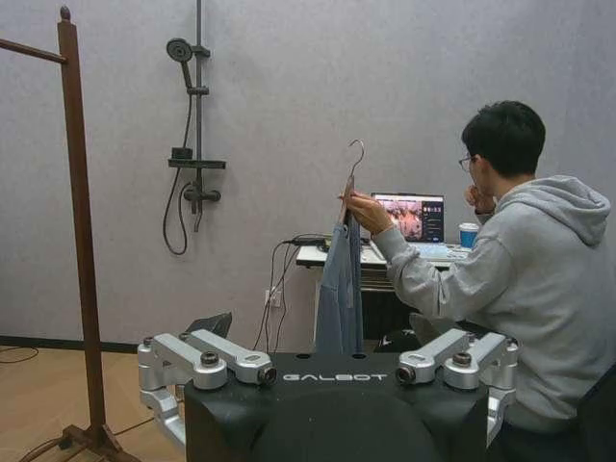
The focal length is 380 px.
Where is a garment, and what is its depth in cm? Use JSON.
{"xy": [535, 276], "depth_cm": 83.5}
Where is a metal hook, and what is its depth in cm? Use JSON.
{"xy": [356, 140], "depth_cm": 179.9}
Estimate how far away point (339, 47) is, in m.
1.834
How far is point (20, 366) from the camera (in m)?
1.990
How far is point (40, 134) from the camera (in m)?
2.020
